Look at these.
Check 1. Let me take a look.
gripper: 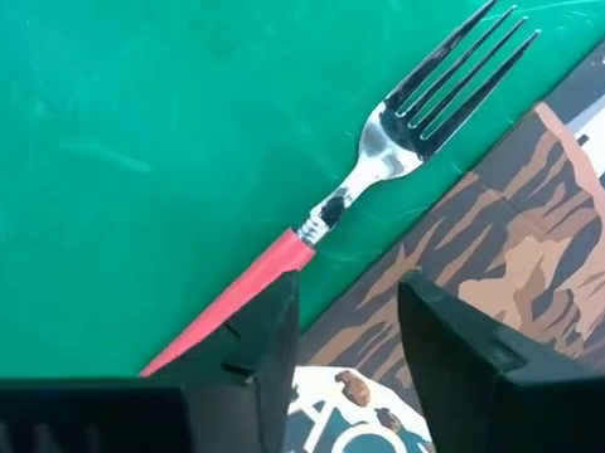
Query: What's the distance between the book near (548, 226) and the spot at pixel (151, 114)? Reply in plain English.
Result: The 3D distance between the book near (548, 226) and the spot at pixel (151, 114) comes to 0.15m.
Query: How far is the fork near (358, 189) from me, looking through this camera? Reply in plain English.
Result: In this image, the depth of the fork near (358, 189) is roughly 0.15m.
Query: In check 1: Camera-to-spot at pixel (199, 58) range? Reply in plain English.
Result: The camera sees the spot at pixel (199, 58) at a depth of 0.15m.
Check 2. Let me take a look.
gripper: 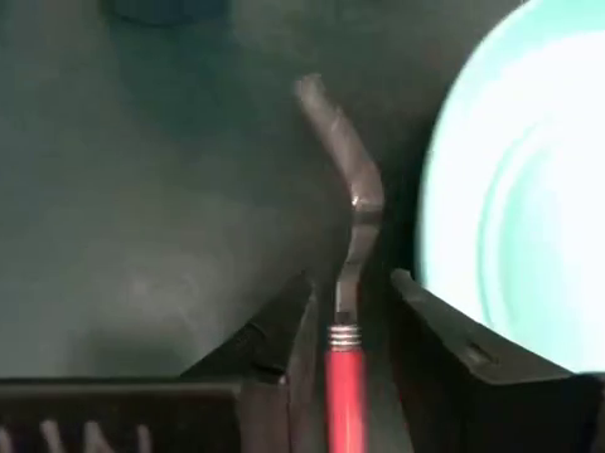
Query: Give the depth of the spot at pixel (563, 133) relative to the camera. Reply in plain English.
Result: The spot at pixel (563, 133) is at a depth of 0.16m.
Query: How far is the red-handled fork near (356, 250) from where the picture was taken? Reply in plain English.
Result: The estimated depth of the red-handled fork near (356, 250) from the camera is 0.15m.
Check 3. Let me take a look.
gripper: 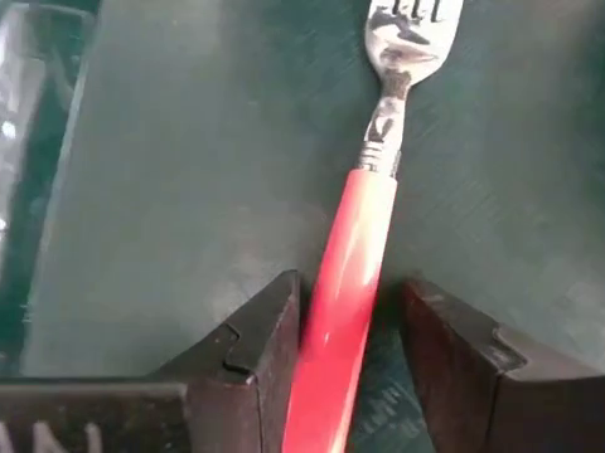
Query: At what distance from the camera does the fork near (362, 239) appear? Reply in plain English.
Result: Seen from the camera, the fork near (362, 239) lies at a depth of 0.10m.
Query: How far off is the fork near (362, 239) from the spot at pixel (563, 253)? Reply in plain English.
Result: The distance separating the spot at pixel (563, 253) and the fork near (362, 239) is roughly 0.06m.
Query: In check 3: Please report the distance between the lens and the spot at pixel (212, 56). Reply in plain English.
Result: Measured from the camera, the spot at pixel (212, 56) is 0.13m away.
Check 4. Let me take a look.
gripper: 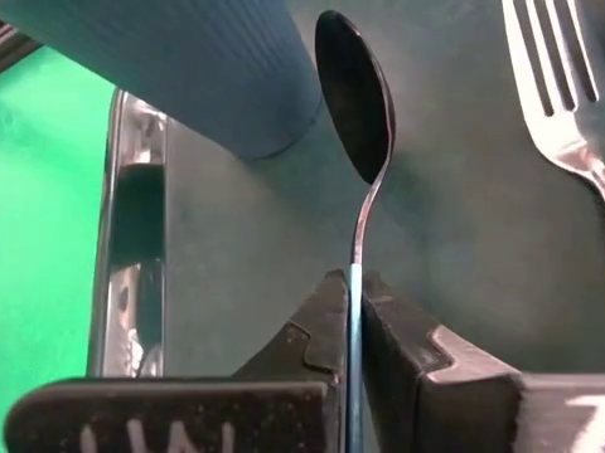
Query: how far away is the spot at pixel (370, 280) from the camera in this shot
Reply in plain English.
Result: Relative to the camera, the spot at pixel (370, 280) sits at a depth of 0.10m.
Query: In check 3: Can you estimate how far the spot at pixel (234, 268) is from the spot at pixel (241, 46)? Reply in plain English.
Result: In the real scene, the spot at pixel (241, 46) and the spot at pixel (234, 268) are separated by 0.07m, point to point.
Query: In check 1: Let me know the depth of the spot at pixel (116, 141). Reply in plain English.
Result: The distance from the camera to the spot at pixel (116, 141) is 0.16m.
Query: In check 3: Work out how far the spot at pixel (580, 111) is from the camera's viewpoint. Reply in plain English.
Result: From where the picture was taken, the spot at pixel (580, 111) is about 0.11m away.
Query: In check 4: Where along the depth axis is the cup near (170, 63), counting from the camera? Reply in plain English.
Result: The distance between the camera and the cup near (170, 63) comes out to 0.12m.
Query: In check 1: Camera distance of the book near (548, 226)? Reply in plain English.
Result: From where the picture was taken, the book near (548, 226) is about 0.14m away.
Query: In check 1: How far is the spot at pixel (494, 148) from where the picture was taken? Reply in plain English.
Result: Looking through the camera, the spot at pixel (494, 148) is about 0.14m away.
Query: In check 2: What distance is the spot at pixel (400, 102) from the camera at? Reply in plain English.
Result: The camera is separated from the spot at pixel (400, 102) by 0.17m.
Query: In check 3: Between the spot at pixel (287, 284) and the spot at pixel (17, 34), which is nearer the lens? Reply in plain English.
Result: For the spot at pixel (17, 34) versus the spot at pixel (287, 284), closer to the camera is the spot at pixel (287, 284).
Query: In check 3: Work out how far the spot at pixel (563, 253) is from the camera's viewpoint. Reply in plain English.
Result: The spot at pixel (563, 253) has a depth from the camera of 0.11m.
